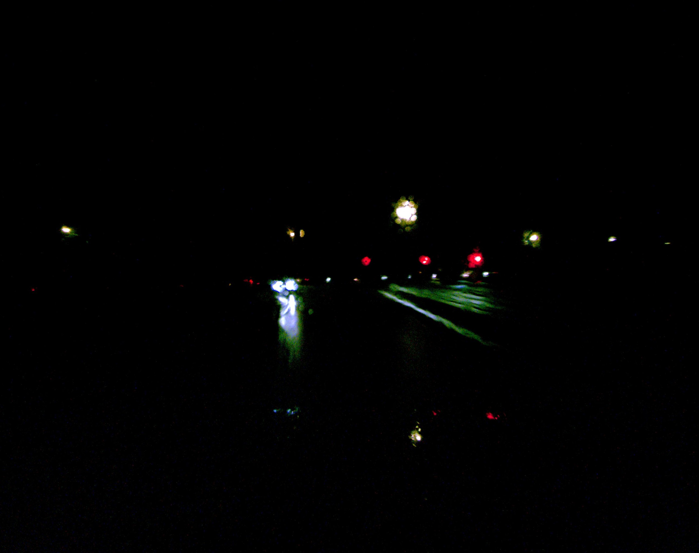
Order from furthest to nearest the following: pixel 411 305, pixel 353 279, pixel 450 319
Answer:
1. pixel 353 279
2. pixel 411 305
3. pixel 450 319

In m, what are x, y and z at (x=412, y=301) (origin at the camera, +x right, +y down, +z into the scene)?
(2.99, 1.05, 11.84)

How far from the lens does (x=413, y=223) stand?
1666 centimetres

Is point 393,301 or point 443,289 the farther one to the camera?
point 393,301

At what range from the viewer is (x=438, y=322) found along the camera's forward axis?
7.49 meters

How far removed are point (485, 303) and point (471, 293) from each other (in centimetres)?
58

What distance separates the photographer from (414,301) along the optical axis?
11852mm

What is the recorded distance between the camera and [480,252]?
3771cm

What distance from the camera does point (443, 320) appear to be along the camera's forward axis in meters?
7.39

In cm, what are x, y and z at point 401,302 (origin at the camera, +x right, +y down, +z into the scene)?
(260, 121, 1262)

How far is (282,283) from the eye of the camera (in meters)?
24.8

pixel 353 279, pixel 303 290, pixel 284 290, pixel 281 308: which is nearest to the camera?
pixel 281 308

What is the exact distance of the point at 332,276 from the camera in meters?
72.3

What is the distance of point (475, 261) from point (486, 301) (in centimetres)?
3656

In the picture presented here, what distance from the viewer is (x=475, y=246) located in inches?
1495

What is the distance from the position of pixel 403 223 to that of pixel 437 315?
47212 millimetres

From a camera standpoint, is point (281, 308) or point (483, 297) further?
point (281, 308)

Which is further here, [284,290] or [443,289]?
[284,290]

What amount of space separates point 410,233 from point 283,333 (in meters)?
12.3

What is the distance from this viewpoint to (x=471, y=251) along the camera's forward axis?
126ft

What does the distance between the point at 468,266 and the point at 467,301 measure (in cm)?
3583

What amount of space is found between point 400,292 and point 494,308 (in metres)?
9.64

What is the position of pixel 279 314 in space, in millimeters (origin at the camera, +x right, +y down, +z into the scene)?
(-3350, 1661, 11552)
